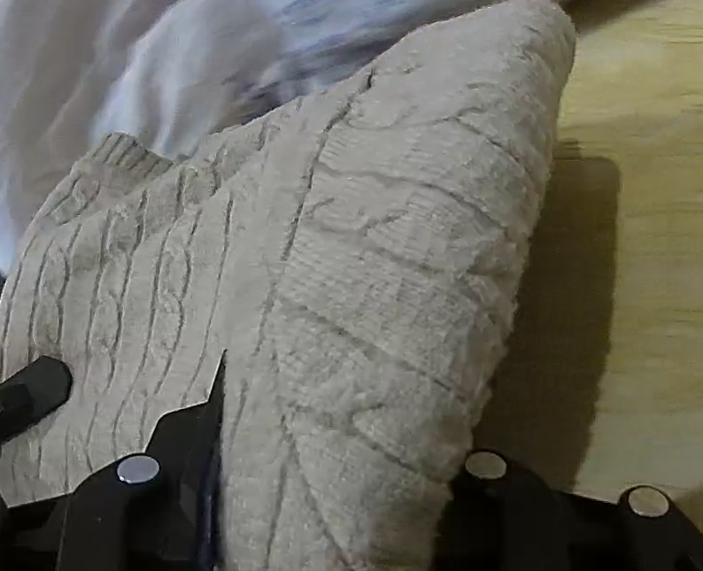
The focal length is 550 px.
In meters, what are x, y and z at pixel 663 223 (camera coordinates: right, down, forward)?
(0.090, -0.015, 0.138)

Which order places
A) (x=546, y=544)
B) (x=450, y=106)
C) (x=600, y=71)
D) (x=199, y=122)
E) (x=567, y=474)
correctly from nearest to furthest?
(x=546, y=544) < (x=450, y=106) < (x=567, y=474) < (x=600, y=71) < (x=199, y=122)

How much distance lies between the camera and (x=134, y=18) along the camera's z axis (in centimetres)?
26.8

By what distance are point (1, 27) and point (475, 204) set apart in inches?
12.79

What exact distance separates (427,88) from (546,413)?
0.09m

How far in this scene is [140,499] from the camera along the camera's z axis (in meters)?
0.07

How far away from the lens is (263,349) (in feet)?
0.32

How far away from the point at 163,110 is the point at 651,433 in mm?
294

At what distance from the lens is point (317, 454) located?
79mm

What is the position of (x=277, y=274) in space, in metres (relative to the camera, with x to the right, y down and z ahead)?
(-0.014, -0.002, 0.103)

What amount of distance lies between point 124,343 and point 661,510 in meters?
0.15

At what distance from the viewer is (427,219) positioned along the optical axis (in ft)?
0.30

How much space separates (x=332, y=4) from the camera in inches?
8.08

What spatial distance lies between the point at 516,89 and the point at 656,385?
0.278 feet

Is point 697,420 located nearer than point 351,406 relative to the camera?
No

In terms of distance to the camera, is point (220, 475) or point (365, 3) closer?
point (220, 475)

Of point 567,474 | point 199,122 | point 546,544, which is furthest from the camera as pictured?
point 199,122

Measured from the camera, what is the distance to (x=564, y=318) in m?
0.15

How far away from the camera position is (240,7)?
0.26 metres

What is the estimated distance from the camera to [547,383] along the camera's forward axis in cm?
14.8

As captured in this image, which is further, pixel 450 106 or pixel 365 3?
pixel 365 3

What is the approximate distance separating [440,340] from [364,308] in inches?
0.54

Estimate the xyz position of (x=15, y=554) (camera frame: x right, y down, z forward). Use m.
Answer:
(-0.050, 0.043, 0.065)
